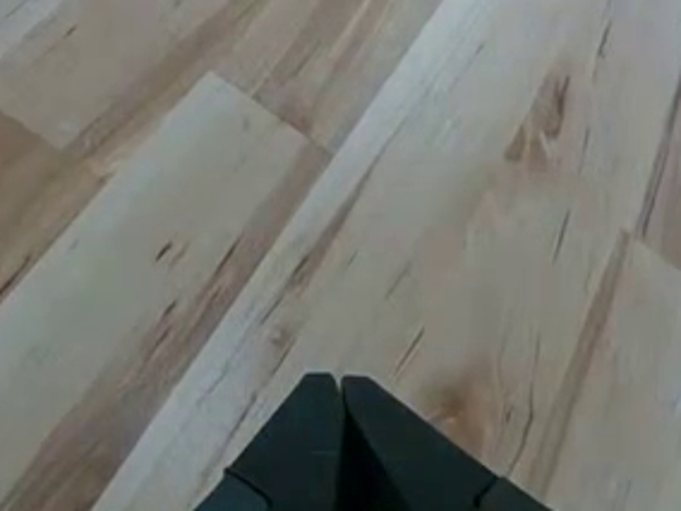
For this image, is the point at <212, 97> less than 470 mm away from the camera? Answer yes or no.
yes

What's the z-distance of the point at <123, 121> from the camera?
Maybe 208 mm.

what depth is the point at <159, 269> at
Around 193 mm.

